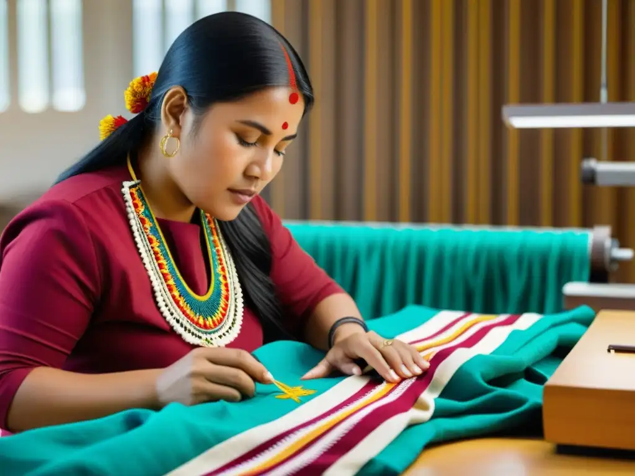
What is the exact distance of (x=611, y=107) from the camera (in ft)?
5.40

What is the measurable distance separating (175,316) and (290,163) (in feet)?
7.49

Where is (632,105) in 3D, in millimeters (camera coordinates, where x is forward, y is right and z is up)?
(1618, 627, 263)

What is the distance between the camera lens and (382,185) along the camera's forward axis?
338cm

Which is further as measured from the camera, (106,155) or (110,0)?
(110,0)

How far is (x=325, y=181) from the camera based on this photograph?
3436 millimetres

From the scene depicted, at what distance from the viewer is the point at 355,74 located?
11.1 feet

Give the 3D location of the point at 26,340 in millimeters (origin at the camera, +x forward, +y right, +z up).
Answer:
(1055, -378, -133)

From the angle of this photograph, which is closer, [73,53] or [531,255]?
[531,255]

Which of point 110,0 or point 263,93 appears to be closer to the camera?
point 263,93

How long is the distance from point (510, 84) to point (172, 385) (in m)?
2.48

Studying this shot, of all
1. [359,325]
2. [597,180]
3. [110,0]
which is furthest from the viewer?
[110,0]

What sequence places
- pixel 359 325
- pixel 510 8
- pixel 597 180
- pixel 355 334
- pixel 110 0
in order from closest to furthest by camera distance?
pixel 355 334, pixel 359 325, pixel 597 180, pixel 510 8, pixel 110 0

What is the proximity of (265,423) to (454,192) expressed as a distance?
2.53 m

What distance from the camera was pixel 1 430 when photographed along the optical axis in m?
1.19

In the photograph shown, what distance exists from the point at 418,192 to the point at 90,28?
1.69m

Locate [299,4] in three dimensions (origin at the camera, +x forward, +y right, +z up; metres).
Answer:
(3.45, -0.08, 0.99)

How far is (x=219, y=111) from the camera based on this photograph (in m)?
1.21

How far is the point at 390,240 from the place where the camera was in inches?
96.2

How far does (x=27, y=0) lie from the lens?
152 inches

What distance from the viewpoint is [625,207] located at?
3088mm

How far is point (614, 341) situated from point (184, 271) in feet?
2.21

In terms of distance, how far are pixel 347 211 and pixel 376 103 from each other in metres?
0.46
